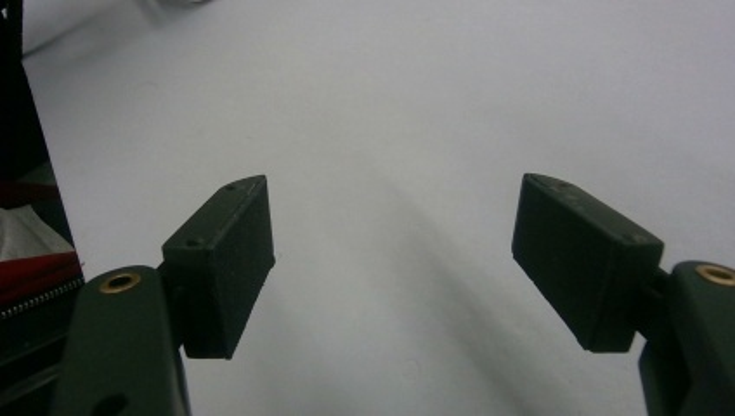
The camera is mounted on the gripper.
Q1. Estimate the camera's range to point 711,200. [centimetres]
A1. I'd estimate 14.5 cm.

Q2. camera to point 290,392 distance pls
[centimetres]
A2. Estimated at 14.1 cm.

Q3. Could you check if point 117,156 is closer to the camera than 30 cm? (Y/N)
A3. Y

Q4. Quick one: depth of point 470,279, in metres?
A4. 0.149 m from the camera.

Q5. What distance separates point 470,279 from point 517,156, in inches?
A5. Roughly 2.5 in.

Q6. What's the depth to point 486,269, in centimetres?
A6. Maybe 15.0 cm.

